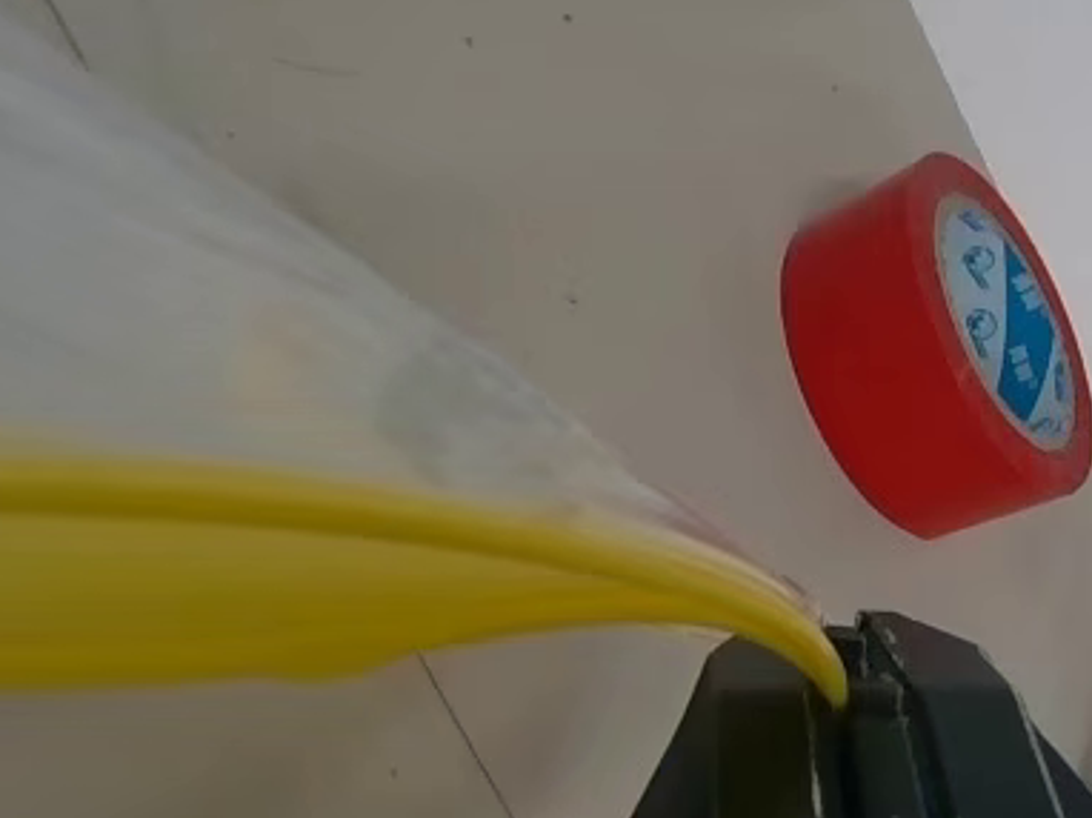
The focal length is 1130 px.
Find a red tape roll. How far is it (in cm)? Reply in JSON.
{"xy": [930, 330], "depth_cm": 31.9}
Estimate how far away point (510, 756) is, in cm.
20.8
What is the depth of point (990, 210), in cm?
37.2
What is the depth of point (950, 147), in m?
0.494
